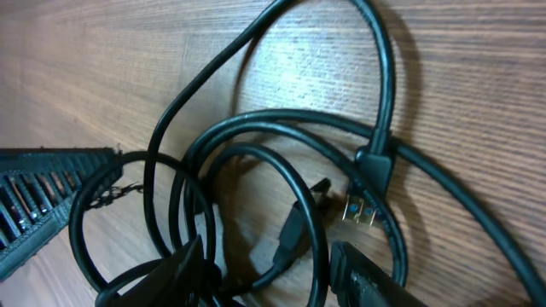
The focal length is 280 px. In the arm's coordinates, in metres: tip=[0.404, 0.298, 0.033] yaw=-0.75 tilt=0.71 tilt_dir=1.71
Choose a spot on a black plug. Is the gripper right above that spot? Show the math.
Black plug: pixel (294, 242)
Where the gripper would land: (309, 232)
Error right in the image ≈ -0.007 m
Error up in the image ≈ -0.005 m
Image right, in the arm's axes = (cos(yaw), sin(yaw)) = (cos(-0.75), sin(-0.75)) = (0.732, -0.682)
Image up, in the arm's axes = (-sin(yaw), cos(yaw)) = (0.682, 0.732)
Move = error right * image right + error up * image up = -0.007 * (0.732, -0.682) + (-0.005) * (0.682, 0.732) = (-0.009, 0.001) m
New position = tip + move = (0.404, 0.298) + (-0.009, 0.001) = (0.395, 0.299) m
Length of the move = sqrt((-0.009)^2 + 0.001^2) = 0.009 m
Lined up (within 0.02 m)? 0.009 < 0.02, so yes
